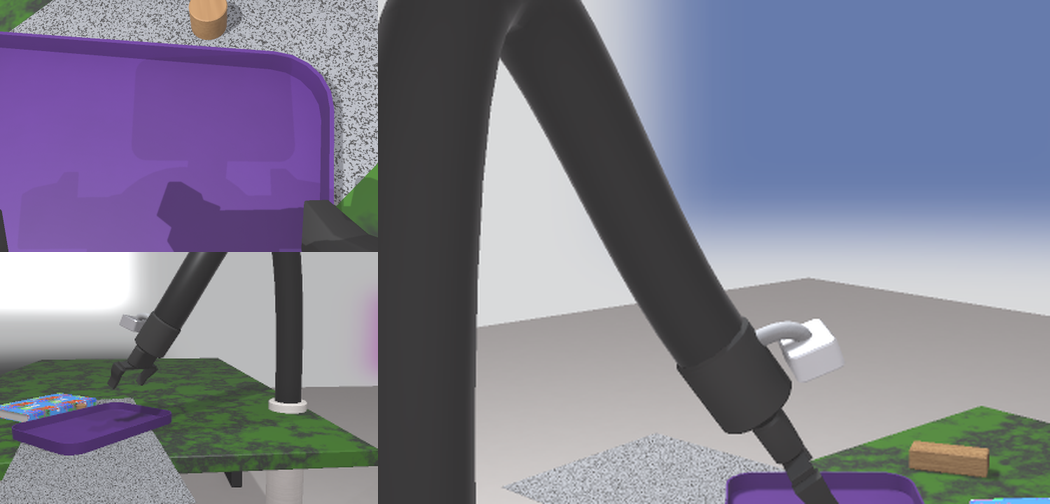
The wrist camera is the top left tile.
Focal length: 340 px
**What direction, left or right, puts the gripper in line with the cylinder near (208,18)?**
right

**Give me the depth of the cylinder near (208,18). Give it in centimetres. No need to be exact.**
21 centimetres

